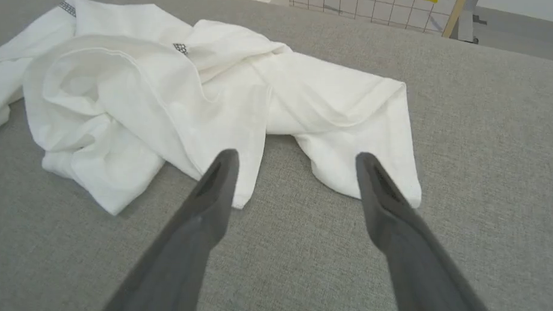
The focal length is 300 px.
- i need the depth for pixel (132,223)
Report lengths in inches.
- Around 8.3 inches.
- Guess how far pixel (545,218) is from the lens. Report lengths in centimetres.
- The camera is 19.1 centimetres from pixel (545,218).
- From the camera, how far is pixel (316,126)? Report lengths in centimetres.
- Looks like 21.8 centimetres.
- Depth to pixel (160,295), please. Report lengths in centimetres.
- Looks like 6.2 centimetres.
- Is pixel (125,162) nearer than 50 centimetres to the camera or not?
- Yep
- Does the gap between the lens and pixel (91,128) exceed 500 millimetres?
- Nope
